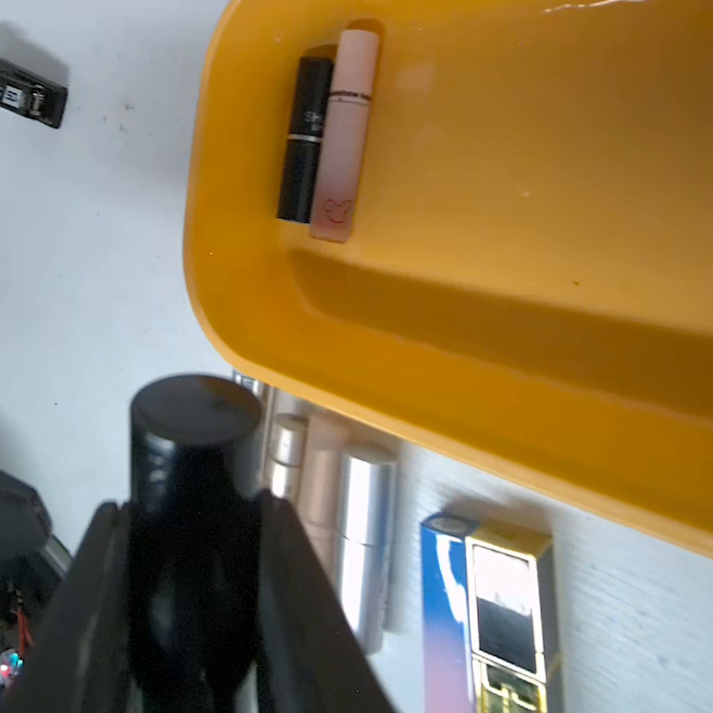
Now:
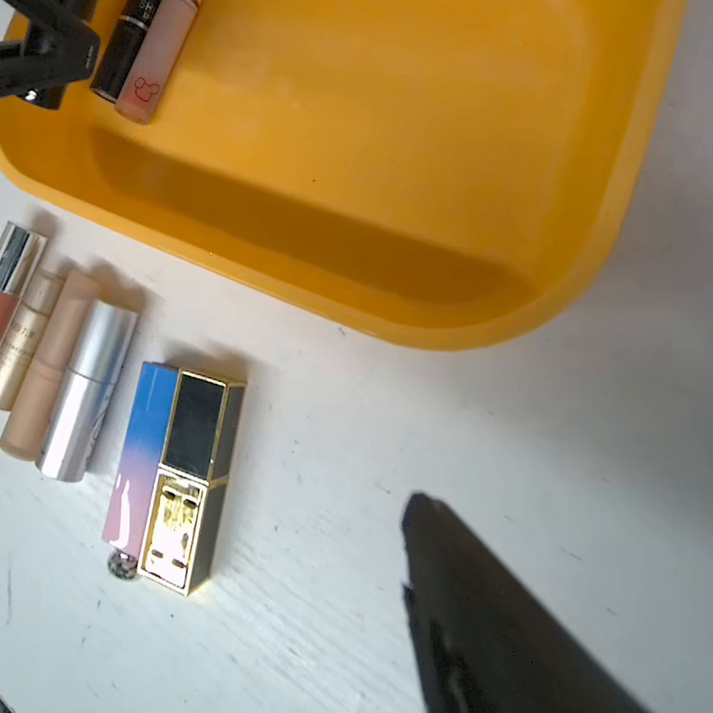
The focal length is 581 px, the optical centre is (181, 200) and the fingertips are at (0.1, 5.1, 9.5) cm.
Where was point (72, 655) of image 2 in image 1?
out of view
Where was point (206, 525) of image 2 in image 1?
out of view
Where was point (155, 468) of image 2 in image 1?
[470, 652]
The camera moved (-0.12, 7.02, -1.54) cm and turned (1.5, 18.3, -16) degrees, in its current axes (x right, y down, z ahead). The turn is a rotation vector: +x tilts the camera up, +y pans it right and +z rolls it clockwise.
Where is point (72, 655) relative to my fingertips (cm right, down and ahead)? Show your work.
In image 1: out of view, so can't triangulate
Depth ≈ 25.0 cm
Right of the camera ≈ -4.7 cm
Down from the camera ≈ 18.3 cm
Offset = (right, down, depth) - fingertips = (-4.7, 18.3, 25.0) - (0.1, 5.1, 9.5) = (-4.8, 13.2, 15.5) cm
Between the fingers? no
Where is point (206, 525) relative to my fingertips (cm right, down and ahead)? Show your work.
In image 1: out of view, so can't triangulate
Depth ≈ 22.4 cm
Right of the camera ≈ 0.9 cm
Down from the camera ≈ 11.7 cm
Offset = (right, down, depth) - fingertips = (0.9, 11.7, 22.4) - (0.1, 5.1, 9.5) = (0.8, 6.6, 12.9) cm
Between the fingers? no
